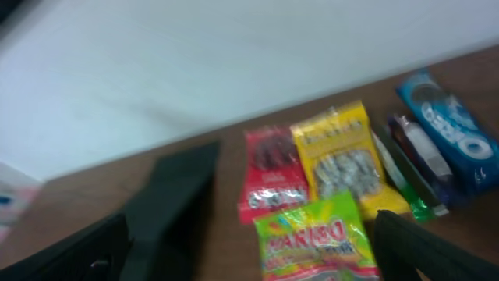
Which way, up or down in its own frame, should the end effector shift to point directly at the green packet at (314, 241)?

down

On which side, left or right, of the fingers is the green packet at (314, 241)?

right

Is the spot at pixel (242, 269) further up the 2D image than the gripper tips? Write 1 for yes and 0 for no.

0

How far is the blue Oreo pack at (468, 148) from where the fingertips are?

approximately 29.4 cm

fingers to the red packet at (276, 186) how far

approximately 27.7 cm

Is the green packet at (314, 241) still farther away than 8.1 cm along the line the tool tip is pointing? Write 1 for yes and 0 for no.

1

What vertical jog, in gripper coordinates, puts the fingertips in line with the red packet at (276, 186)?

down 14.4 cm

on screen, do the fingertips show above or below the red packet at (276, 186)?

below

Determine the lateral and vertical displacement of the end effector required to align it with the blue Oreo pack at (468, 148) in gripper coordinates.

right 23.6 cm / down 4.9 cm

